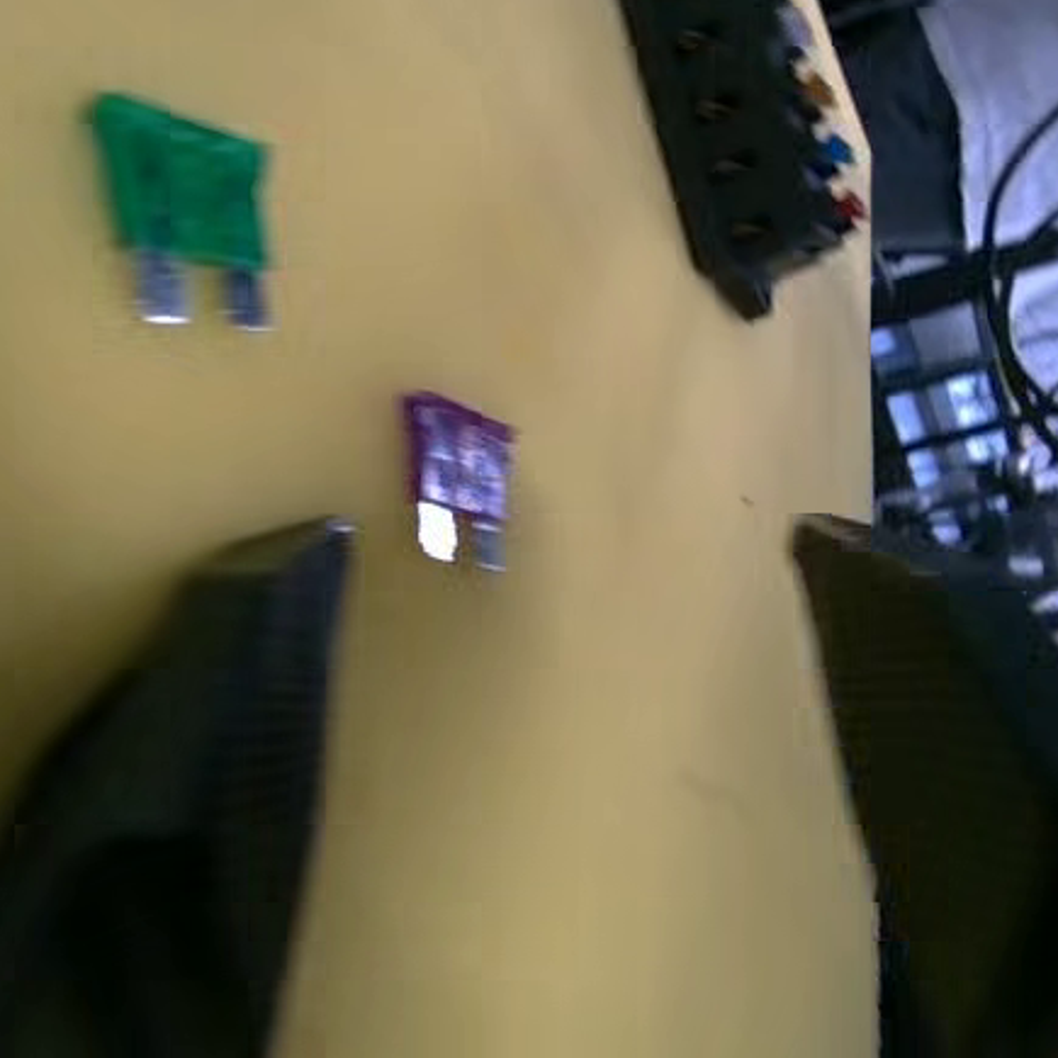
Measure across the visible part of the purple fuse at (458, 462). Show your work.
Physical span ≈ 2.1 cm
Opposite edges: (458, 404), (458, 563)
Apparent span = 563 - 404 = 159 px
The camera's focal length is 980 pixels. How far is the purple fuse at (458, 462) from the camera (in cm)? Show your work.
Distance = focal length × physical span / apparent span = 980 × 2.1 / 159 = 12.9 cm
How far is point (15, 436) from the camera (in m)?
0.077
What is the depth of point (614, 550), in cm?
15.6
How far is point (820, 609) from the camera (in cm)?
9.4
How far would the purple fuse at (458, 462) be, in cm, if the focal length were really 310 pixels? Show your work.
Distance = focal length × physical span / apparent span = 310 × 2.1 / 159 = 4.1 cm
